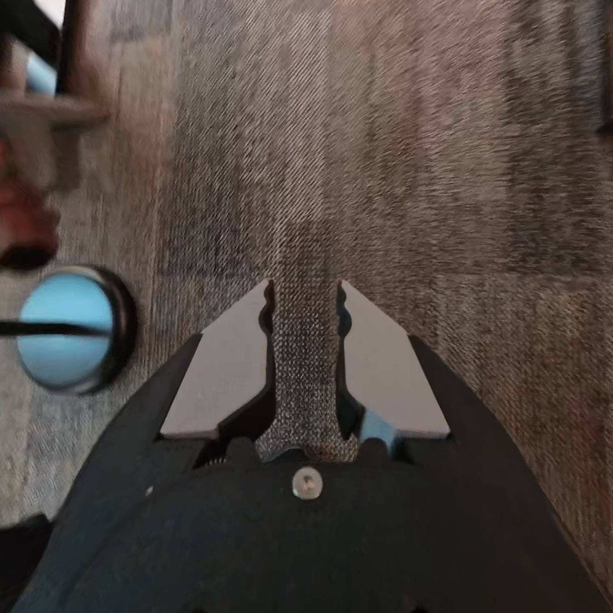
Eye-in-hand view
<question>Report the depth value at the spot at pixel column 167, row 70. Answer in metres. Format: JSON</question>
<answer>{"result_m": 0.52}</answer>
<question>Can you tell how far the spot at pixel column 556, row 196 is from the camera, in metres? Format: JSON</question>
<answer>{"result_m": 0.39}</answer>
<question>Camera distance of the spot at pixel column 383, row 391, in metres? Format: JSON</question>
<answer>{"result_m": 0.07}</answer>
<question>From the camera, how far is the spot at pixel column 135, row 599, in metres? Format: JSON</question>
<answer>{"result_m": 0.04}</answer>
